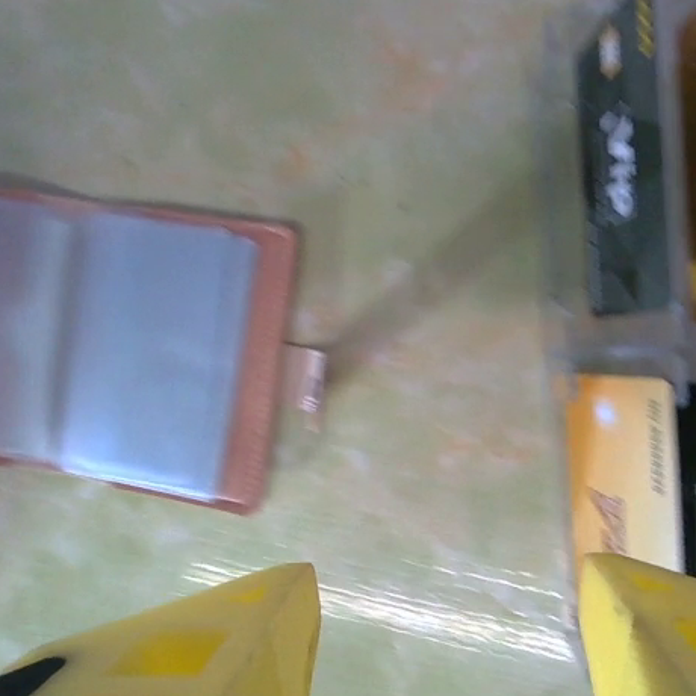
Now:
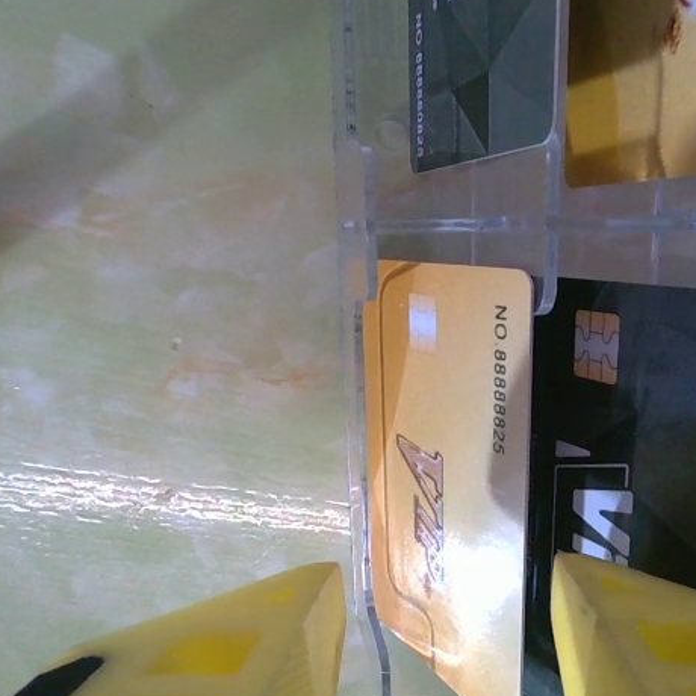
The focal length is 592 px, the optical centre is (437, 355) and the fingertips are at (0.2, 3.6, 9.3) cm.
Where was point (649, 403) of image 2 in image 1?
out of view
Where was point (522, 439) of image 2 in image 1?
[673, 485]
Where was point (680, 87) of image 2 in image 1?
out of view
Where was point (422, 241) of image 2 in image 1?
[603, 363]
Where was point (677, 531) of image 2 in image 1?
out of view
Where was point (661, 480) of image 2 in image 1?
out of view
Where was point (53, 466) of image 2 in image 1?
[366, 510]
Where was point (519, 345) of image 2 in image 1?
[665, 425]
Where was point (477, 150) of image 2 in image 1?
[635, 311]
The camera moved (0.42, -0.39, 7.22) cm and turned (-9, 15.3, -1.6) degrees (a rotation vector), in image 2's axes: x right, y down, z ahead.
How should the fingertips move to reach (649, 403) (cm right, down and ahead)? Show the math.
Same point in image 1: out of view, so can't triangulate
Depth by eye ≈ 8.3 cm
Right of the camera = (x - centre x) · depth / focal length = (649 - 437) · 8.3 / 592 = 3.0 cm
Down from the camera = (y - centre y) · depth / focal length = (403 - 355) · 8.3 / 592 = 0.7 cm
Offset = (right, down, depth) - fingertips = (3.0, 0.7, 8.3) - (0.2, 3.6, 9.3) = (2.8, -2.9, -1.0) cm
Is that point where the fingertips would close? no
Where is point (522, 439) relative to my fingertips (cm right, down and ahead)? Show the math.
Same point in image 1: (673, 485)
Lens distortion: small
Corrected for the turn = (673, 485) rotated by (9, -15.3, 1.6) degrees = (498, 388)
Shift in y = 388 - 439 = -51 px
Pixels from centre = 388 - 355 = 33 px
Depth = (focal length · move down - pixels from centre · move ahead) / shift = (592 · (-0.39) - 33 · 7.22) / (-51) = (-230.88 - 238.26) / (-51) = -469.14 / (-51) = 9.2 cm
Right of the camera = (x - centre x) · depth / focal length = (522 - 437) · 9.2 / 592 = 1.3 cm
Down from the camera = (y - centre y) · depth / focal length = (439 - 355) · 9.2 / 592 = 1.3 cm
Offset = (right, down, depth) - fingertips = (1.3, 1.3, 9.2) - (0.2, 3.6, 9.3) = (1.1, -2.3, -0.1) cm
Is that point where the fingertips would close? no
